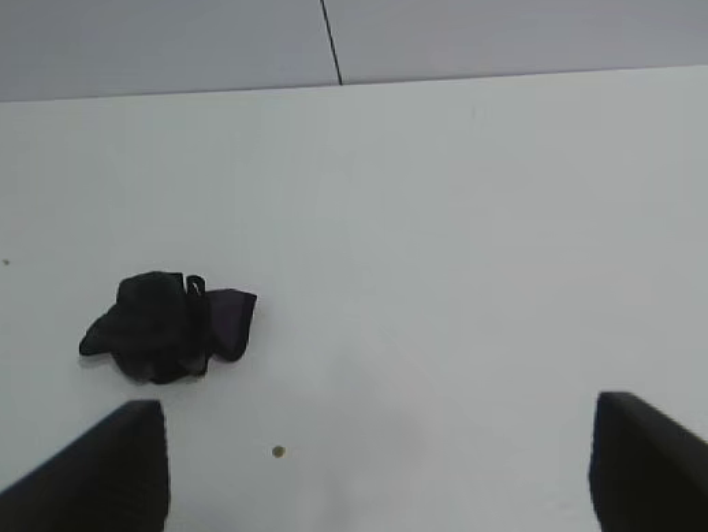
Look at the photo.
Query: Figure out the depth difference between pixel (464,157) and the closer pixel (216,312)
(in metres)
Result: 0.117
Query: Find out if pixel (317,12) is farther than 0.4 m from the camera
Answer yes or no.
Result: Yes
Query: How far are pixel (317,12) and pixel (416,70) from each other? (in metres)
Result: 0.102
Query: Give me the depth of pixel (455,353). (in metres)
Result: 0.436
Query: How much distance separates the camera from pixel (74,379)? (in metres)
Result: 0.467
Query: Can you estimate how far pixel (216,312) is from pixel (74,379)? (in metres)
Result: 0.106
